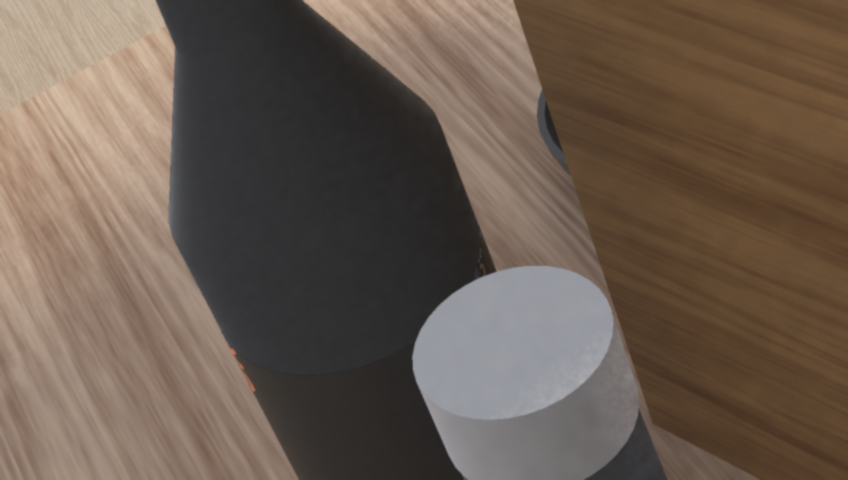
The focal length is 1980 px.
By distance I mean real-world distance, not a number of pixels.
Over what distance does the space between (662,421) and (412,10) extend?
0.950ft

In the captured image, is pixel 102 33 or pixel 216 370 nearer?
pixel 216 370

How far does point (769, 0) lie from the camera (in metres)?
0.47

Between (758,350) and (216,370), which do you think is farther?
(216,370)

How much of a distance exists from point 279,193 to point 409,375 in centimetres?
6.7

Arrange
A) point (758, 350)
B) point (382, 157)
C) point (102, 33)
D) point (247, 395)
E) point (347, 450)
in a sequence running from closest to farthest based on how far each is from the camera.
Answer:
1. point (382, 157)
2. point (347, 450)
3. point (758, 350)
4. point (247, 395)
5. point (102, 33)

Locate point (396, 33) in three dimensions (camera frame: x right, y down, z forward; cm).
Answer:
(-1.2, -9.2, 87.7)

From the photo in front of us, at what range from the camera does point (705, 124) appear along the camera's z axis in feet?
1.72

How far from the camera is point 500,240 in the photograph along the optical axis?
75.9 cm

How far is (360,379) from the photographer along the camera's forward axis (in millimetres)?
515

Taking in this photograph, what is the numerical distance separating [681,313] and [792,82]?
5.31 inches

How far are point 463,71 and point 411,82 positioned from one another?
0.02 m

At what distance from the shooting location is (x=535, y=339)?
285mm

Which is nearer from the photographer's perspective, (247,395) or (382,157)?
(382,157)

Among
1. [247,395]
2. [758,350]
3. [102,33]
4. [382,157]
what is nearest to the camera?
[382,157]

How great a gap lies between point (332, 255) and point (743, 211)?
0.12m

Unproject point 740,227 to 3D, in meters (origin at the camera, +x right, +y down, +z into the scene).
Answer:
(0.087, -0.003, 0.545)

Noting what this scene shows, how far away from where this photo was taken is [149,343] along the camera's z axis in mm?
776

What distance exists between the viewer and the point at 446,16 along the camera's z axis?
0.88m

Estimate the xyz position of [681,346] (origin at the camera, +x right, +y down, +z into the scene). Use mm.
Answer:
(80, 33, 617)

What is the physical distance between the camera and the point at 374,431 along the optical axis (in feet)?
1.73

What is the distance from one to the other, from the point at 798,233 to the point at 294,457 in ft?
0.50

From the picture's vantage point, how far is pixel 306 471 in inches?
21.88
